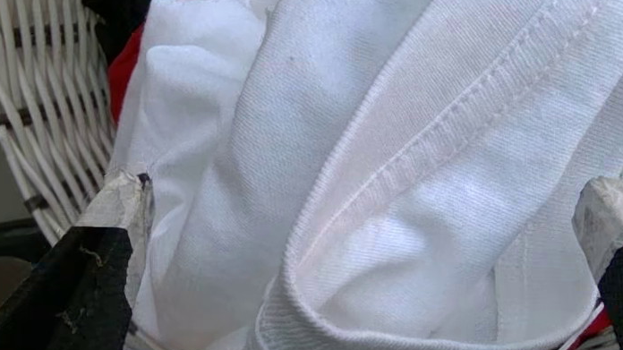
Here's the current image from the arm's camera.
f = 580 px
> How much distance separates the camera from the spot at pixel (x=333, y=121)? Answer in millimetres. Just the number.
109
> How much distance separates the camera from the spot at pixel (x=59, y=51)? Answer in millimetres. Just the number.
293
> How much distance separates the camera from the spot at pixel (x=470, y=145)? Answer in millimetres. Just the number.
106
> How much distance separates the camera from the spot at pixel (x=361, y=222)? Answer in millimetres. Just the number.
107
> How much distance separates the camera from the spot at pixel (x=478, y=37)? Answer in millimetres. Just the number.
100
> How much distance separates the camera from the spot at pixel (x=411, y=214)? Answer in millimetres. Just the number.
108
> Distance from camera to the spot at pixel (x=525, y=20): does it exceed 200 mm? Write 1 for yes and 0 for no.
0
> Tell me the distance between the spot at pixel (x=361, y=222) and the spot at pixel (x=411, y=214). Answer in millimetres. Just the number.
10
